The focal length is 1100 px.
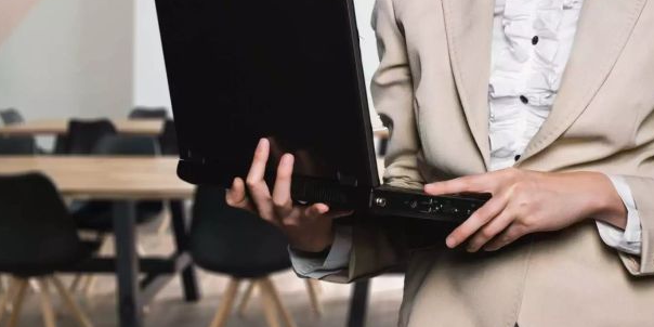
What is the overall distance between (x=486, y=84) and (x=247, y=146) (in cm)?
27

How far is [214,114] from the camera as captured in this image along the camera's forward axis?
1224 millimetres

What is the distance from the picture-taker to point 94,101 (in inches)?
440

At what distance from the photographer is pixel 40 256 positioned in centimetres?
446

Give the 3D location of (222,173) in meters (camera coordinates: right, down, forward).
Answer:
(-0.12, 0.01, 1.24)

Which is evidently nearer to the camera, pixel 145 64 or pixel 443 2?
pixel 443 2

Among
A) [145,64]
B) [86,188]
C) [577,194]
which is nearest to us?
[577,194]

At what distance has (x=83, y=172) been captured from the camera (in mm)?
4913

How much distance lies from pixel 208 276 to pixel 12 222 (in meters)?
2.35

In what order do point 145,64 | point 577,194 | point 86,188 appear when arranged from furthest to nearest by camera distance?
point 145,64 → point 86,188 → point 577,194

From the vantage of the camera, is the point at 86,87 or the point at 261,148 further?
the point at 86,87

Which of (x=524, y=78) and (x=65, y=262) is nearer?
(x=524, y=78)

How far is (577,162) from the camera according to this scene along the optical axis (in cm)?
116

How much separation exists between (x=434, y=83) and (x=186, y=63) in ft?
0.90

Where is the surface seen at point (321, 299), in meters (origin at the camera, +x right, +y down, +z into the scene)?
(-0.03, 0.74, 5.99)

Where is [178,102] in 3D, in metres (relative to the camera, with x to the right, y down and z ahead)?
(-0.17, -0.07, 1.25)

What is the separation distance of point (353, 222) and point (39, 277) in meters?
3.73

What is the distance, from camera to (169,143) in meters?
7.18

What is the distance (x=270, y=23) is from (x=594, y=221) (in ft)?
1.29

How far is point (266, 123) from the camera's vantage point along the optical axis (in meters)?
1.19

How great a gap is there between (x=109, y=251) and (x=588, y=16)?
6641 mm

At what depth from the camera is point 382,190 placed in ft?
3.61

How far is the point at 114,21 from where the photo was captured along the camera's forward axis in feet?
36.4
